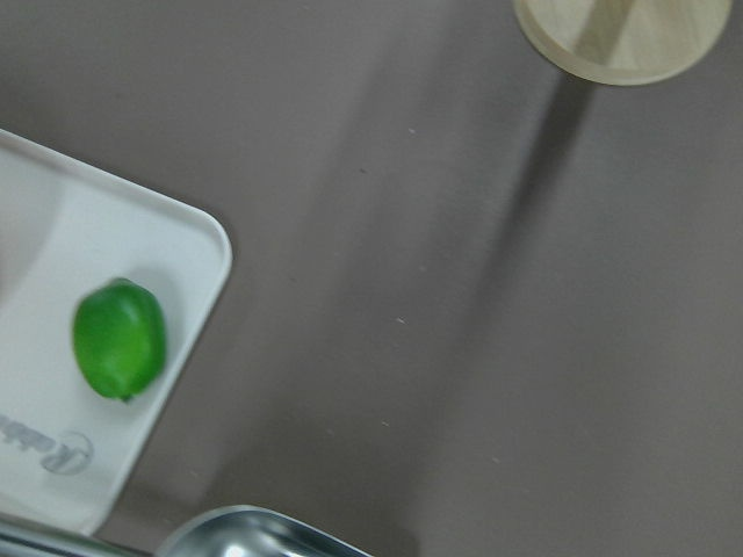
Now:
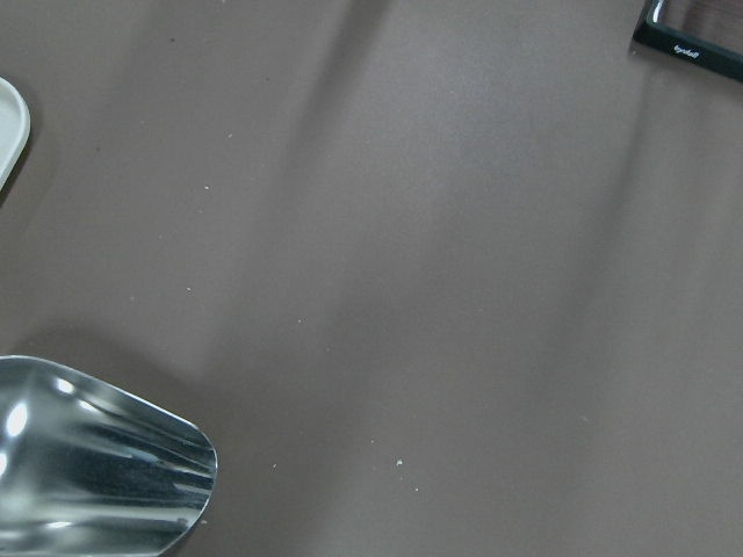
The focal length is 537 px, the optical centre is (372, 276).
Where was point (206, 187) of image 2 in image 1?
[400, 320]
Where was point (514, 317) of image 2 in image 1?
[716, 465]
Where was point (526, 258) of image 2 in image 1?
[725, 403]
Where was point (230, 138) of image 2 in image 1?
[422, 271]
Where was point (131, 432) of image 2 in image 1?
out of view
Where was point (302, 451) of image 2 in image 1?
out of view
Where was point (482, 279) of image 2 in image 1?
[681, 424]
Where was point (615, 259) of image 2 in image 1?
out of view
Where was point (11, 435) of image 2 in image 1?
out of view
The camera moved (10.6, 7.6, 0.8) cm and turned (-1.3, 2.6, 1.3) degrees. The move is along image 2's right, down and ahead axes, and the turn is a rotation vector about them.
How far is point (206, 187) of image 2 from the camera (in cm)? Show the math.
Match in image 1: (400, 320)
Lens distortion: small
Without the rotation = (400, 320) rotated by (1.3, -2.6, -1.3) degrees = (376, 307)
Shift in x = 376 - 206 = 170 px
Pixels from centre = 376 - 372 = 4 px
Depth = (focal length * move right - pixels from centre * move ahead) / shift = (537 * 10.6 - 4 * 0.8) / 170 = (5692.2 - 3.2) / 170 = 5689 / 170 = 33.5 cm
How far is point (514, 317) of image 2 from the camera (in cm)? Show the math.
Match in image 1: (716, 465)
Lens distortion: small
Without the rotation = (716, 465) rotated by (1.3, -2.6, -1.3) degrees = (684, 439)
Shift in x = 684 - 514 = 170 px
Pixels from centre = 684 - 372 = 312 px
Depth = (focal length * move right - pixels from centre * move ahead) / shift = (537 * 10.6 - 312 * 0.8) / 170 = (5692.2 - 249.6) / 170 = 5442.6 / 170 = 32.0 cm
